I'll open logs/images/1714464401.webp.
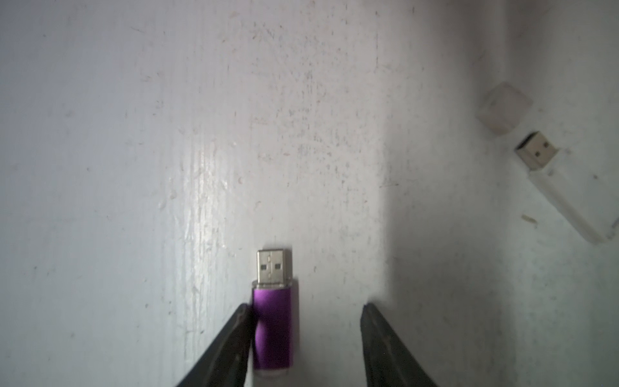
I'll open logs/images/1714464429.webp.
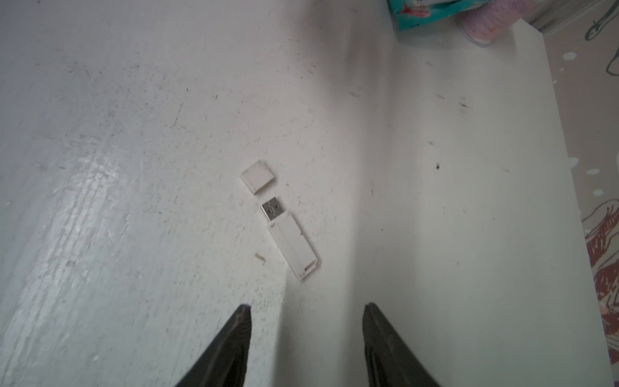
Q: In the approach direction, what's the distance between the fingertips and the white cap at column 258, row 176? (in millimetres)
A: Looks like 75 mm.
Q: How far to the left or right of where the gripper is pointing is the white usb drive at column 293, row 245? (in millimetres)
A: I'd say 11 mm to the left.
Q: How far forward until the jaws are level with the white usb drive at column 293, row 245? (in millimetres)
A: About 53 mm, forward only.
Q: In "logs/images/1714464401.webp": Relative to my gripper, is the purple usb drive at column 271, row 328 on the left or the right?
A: Looks like left.
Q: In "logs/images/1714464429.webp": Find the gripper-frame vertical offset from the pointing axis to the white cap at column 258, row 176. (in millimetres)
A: Just 30 mm up.
